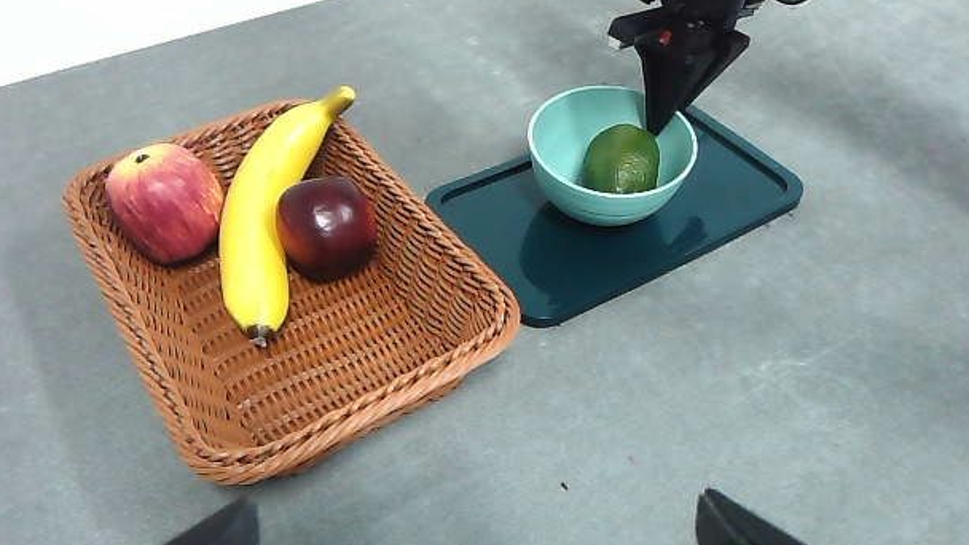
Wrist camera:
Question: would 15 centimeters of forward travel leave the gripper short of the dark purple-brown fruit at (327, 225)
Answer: Yes.

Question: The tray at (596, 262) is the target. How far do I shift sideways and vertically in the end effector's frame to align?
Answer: 8.3 centimeters right, 5.9 centimeters down.

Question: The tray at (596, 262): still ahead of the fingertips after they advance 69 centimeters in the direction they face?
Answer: No.

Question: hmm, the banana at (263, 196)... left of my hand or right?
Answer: Left.

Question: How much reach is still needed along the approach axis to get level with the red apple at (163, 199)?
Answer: Around 36.0 centimeters.

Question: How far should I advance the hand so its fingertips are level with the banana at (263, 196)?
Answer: Around 38.7 centimeters.

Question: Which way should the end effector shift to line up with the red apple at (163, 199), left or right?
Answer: Left.

